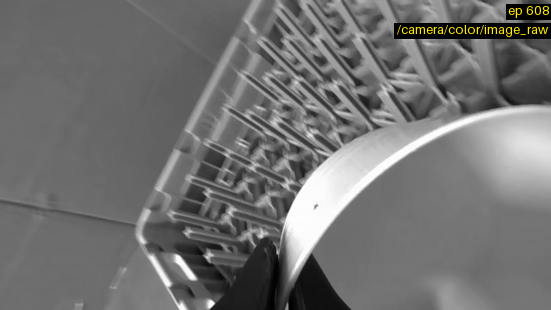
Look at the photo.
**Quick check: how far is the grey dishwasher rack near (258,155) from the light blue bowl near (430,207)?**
Around 305 mm.

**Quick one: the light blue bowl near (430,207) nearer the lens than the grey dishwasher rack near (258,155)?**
Yes

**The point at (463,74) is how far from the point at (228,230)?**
Somewhere around 347 mm.

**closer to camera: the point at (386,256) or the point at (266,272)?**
The point at (266,272) is closer to the camera.

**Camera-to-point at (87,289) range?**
I'd say 563 mm.

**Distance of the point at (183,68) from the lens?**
Roughly 555 mm.

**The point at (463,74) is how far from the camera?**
Close to 275 mm.

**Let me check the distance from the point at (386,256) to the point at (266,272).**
~86 mm

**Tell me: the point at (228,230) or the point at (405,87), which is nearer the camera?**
The point at (405,87) is closer to the camera.

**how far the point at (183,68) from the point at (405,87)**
Roughly 424 mm.

